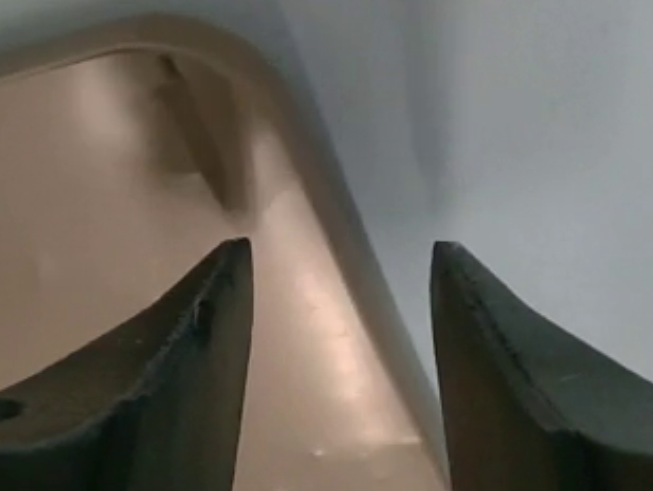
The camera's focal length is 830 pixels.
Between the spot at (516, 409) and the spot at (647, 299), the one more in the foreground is the spot at (516, 409).
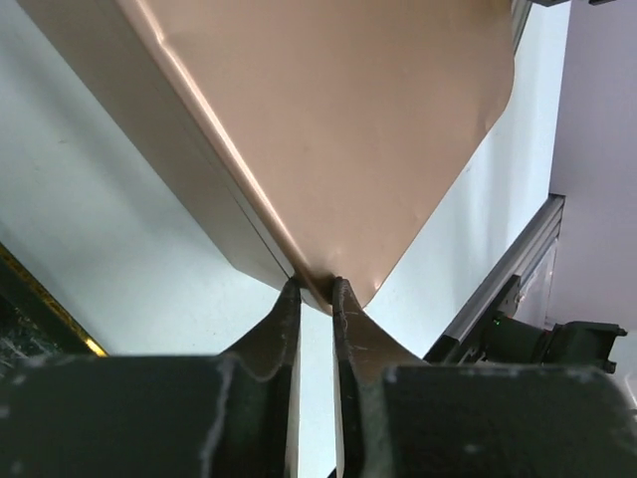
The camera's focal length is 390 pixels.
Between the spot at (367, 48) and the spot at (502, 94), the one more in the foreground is the spot at (367, 48).
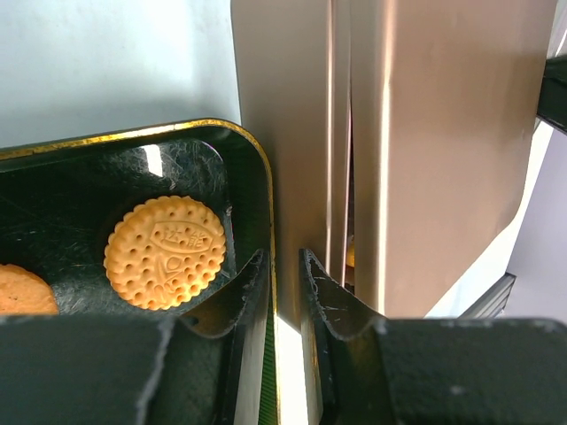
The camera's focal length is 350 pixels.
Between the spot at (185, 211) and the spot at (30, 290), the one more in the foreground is the spot at (30, 290).
